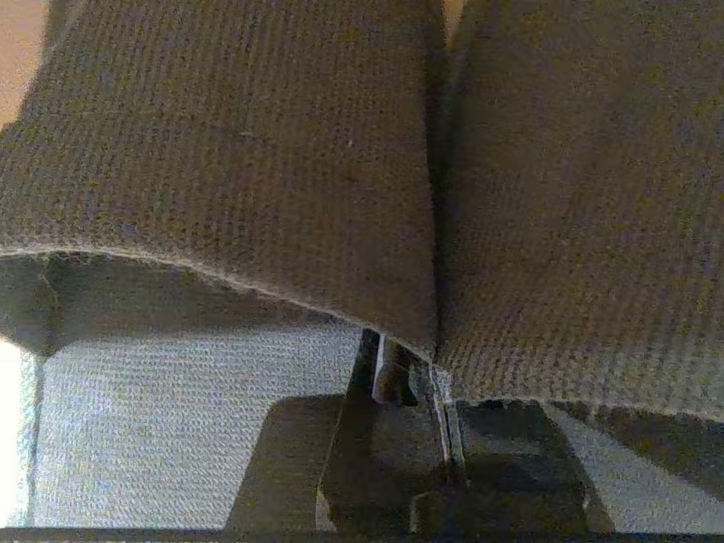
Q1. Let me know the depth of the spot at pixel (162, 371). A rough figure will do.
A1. 12 centimeters.

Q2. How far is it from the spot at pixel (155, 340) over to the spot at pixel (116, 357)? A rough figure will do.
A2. 1 centimeter.

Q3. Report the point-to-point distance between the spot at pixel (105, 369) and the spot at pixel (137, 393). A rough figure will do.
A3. 1 centimeter.

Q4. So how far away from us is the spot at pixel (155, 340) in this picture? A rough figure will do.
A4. 12 centimeters.

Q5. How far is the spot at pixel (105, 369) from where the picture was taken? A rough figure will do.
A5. 12 centimeters.

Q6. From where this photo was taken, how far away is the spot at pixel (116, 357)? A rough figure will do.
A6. 12 centimeters.

